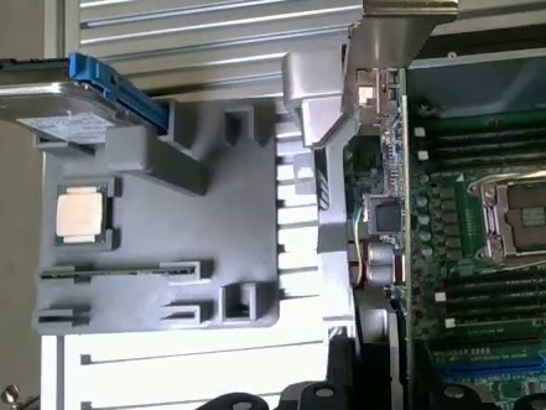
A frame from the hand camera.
Prompt: Does the grey parts tray fit in 9 centimeters of space side to side?
Response: No.

